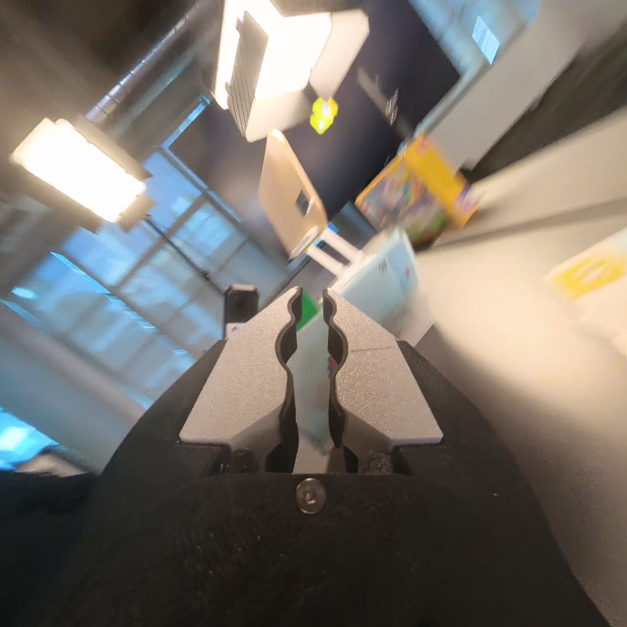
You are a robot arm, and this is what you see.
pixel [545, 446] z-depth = 0.13 m
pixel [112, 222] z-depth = 2.88 m
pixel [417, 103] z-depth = 1.71 m
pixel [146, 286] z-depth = 2.98 m
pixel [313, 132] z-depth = 1.63 m
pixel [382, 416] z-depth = 0.07 m
